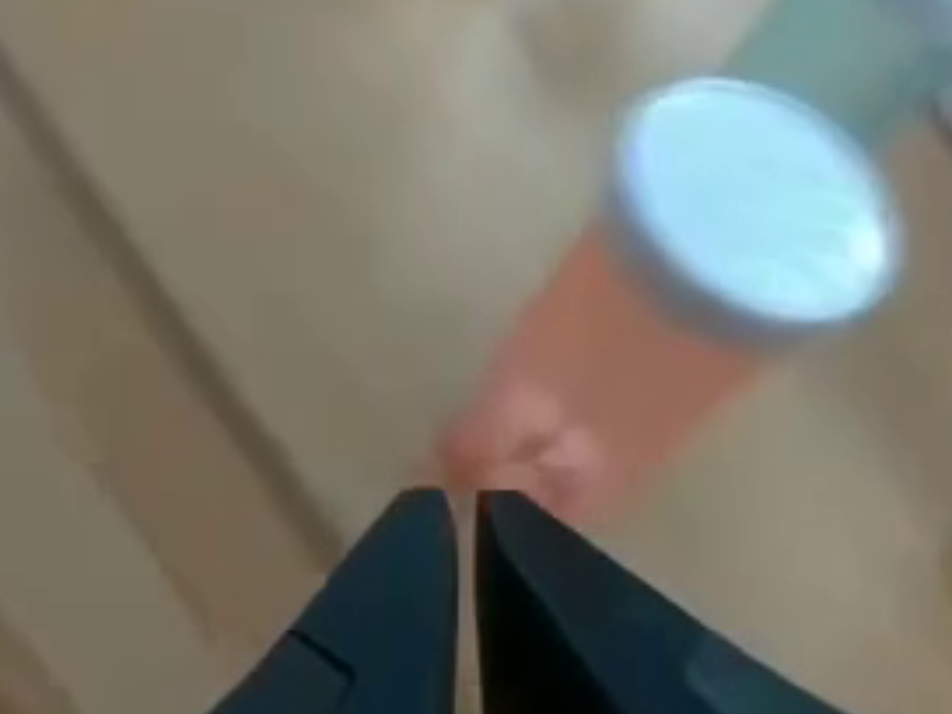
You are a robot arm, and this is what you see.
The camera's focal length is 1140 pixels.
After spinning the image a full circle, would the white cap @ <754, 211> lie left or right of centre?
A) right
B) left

A

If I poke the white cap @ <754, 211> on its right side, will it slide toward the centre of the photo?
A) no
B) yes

B

